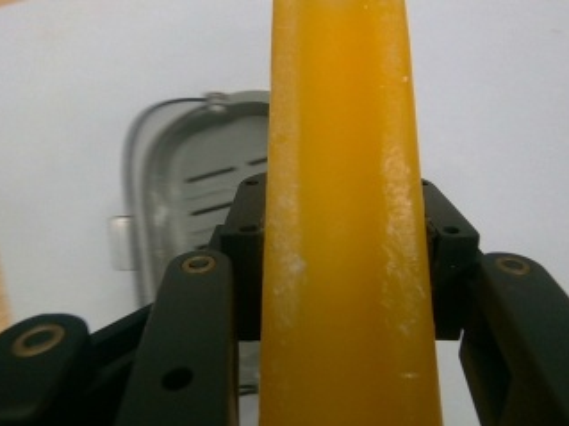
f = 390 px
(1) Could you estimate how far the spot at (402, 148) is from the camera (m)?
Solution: about 0.079 meters
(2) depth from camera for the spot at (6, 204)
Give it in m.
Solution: about 0.207 meters
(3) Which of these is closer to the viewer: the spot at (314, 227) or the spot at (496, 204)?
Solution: the spot at (314, 227)
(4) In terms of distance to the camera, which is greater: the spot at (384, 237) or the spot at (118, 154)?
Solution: the spot at (118, 154)
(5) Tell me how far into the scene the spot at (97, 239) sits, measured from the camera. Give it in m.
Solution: about 0.204 meters
